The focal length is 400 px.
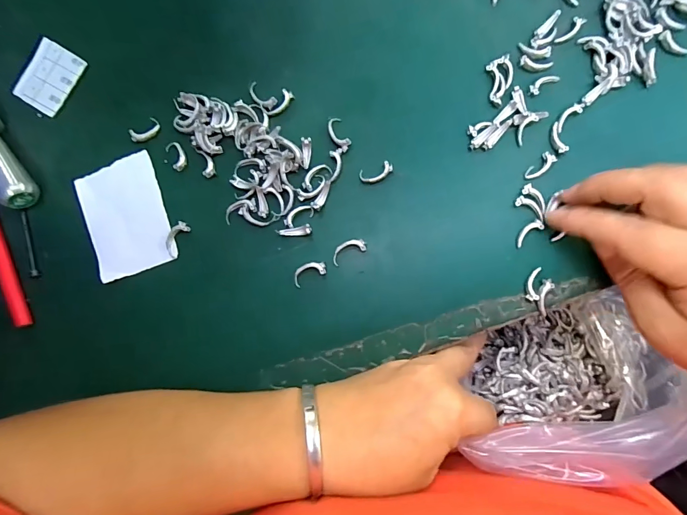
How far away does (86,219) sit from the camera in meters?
0.27

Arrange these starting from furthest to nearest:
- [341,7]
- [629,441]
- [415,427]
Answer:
1. [341,7]
2. [629,441]
3. [415,427]

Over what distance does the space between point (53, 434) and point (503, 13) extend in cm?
35.2

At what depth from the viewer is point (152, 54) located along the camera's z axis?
0.27 meters

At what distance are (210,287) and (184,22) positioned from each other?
183 mm

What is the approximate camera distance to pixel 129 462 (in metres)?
0.19

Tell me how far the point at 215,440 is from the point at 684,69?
346 millimetres

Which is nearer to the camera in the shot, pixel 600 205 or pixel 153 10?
pixel 600 205

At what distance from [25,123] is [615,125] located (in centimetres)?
38.7

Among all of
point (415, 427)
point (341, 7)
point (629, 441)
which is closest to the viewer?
point (415, 427)

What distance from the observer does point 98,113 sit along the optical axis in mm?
270

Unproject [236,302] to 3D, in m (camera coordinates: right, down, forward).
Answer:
(-0.068, 0.028, 0.251)

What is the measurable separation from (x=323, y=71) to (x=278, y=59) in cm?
3.1

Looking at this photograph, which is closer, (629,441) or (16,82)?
(629,441)

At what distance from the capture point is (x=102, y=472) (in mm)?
188

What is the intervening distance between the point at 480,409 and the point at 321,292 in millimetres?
114

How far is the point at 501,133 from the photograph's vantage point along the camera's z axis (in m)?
0.25

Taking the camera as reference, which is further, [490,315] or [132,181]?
[132,181]

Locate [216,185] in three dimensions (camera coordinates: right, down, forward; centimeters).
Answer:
(-8.4, -4.7, 26.0)

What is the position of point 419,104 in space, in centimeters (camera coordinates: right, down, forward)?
(4.8, -9.7, 25.2)

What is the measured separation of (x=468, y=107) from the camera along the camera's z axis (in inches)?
9.80

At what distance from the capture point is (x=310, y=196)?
0.25 m

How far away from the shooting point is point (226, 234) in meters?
0.26
